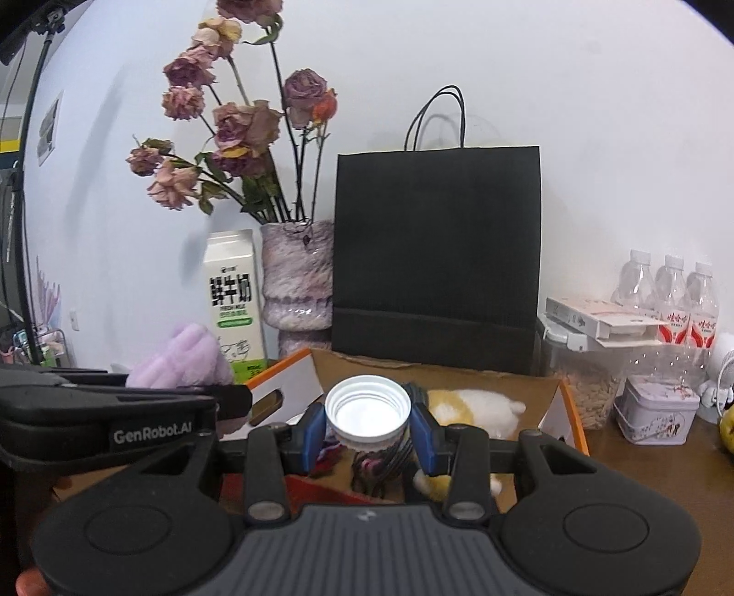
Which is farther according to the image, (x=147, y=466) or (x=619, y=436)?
(x=619, y=436)

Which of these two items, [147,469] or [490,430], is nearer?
[147,469]

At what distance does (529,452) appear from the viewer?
7.7 cm

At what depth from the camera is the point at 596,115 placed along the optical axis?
32.6cm

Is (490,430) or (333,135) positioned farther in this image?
(333,135)

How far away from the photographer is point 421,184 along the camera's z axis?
0.361m

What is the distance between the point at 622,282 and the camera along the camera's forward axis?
14.91 inches

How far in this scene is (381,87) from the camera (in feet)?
1.410

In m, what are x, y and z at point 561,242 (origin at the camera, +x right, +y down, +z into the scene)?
(0.265, -0.121, 0.405)

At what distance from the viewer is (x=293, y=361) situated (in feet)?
1.368

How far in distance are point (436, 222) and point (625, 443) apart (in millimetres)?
351

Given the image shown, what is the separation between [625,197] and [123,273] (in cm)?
116.5

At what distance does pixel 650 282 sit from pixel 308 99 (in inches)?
19.36

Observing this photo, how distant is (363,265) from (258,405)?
0.206 m

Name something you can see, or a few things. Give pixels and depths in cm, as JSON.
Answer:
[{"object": "yellow-white plush", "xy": [473, 406], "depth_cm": 26.7}, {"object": "white threaded jar", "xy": [367, 408], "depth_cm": 14.5}]

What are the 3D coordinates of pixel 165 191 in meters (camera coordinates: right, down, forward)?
(-0.255, -0.175, 0.348)

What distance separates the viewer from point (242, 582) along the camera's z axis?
37mm

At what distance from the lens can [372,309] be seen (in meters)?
0.420
